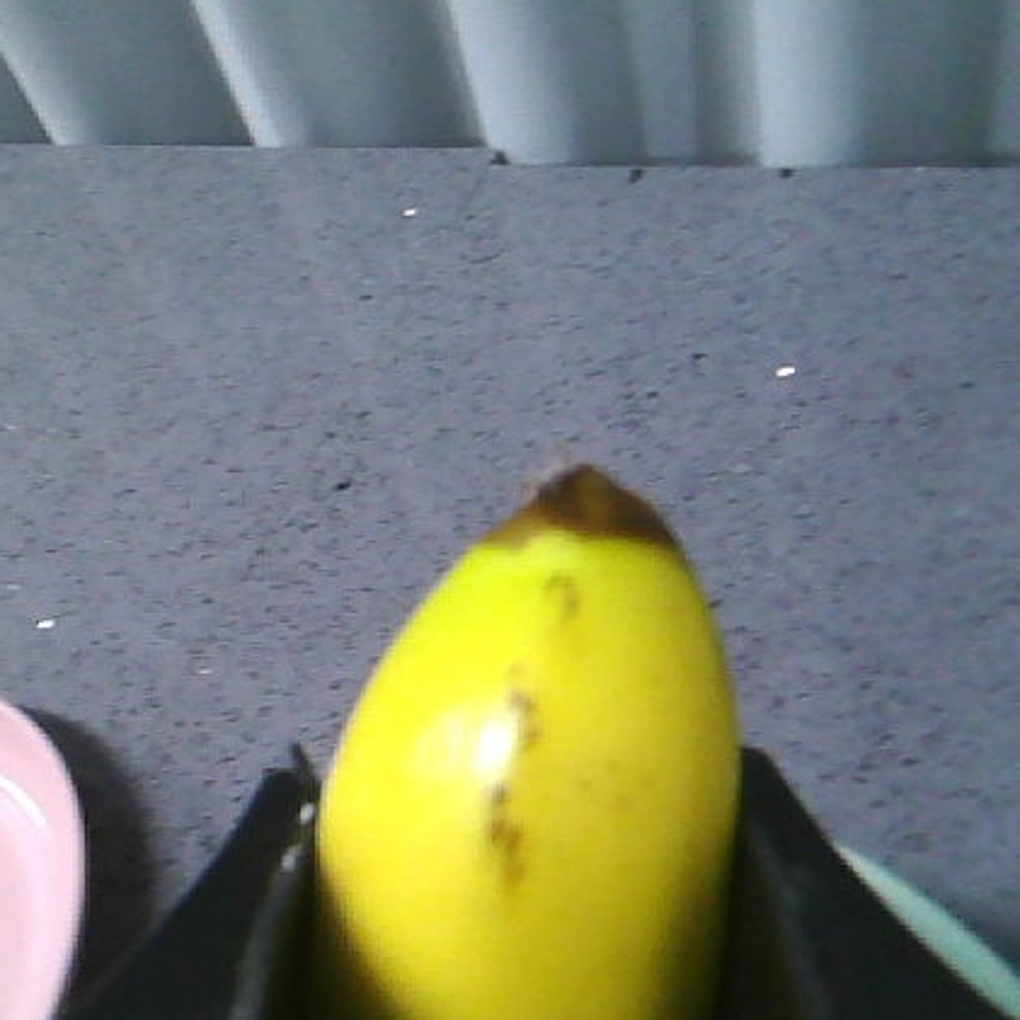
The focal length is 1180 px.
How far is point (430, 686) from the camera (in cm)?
9.1
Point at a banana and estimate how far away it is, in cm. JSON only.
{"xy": [531, 803], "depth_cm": 8.3}
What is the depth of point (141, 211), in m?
0.61
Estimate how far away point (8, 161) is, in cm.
68.5
